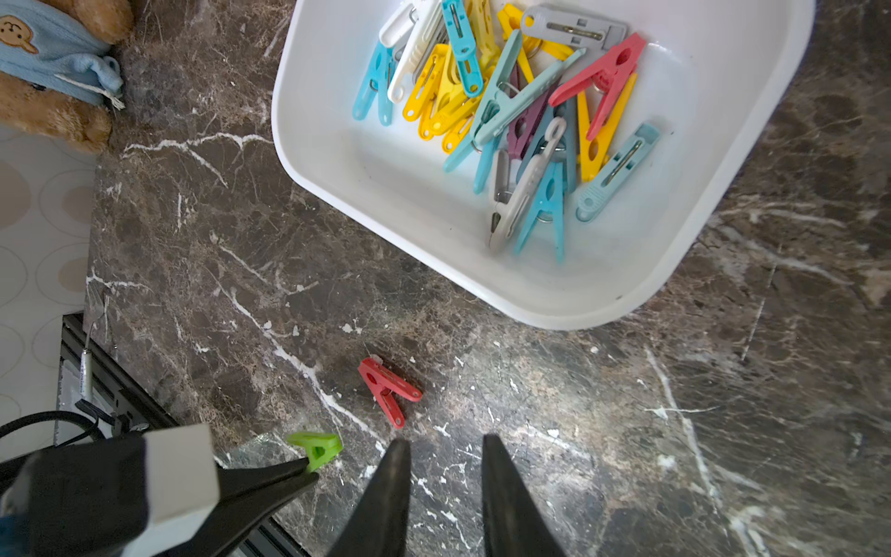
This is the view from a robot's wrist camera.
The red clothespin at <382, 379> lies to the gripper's left.
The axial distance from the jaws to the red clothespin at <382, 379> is 4.7 in.
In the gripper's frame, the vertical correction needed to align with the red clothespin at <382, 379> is 3.4 in down.
